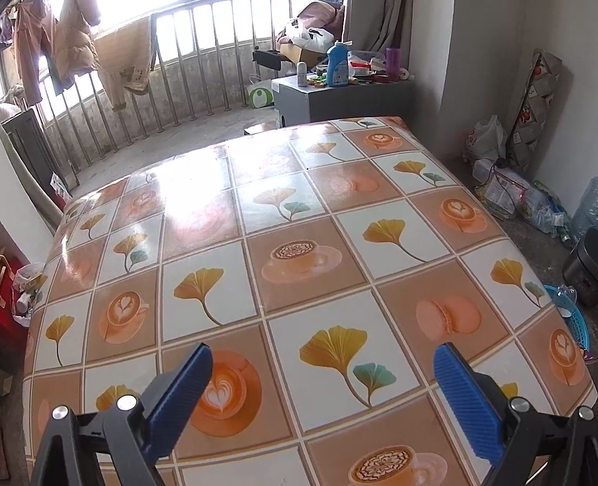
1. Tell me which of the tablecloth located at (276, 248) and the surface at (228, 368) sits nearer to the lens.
The surface at (228, 368).
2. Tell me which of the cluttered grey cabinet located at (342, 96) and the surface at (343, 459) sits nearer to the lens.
The surface at (343, 459).
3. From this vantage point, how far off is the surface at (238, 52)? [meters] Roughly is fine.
1.74 meters.
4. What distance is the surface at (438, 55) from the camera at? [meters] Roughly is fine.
0.90 meters.
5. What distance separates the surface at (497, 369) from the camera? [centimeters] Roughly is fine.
15 centimeters.
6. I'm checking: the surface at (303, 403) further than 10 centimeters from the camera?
Yes.
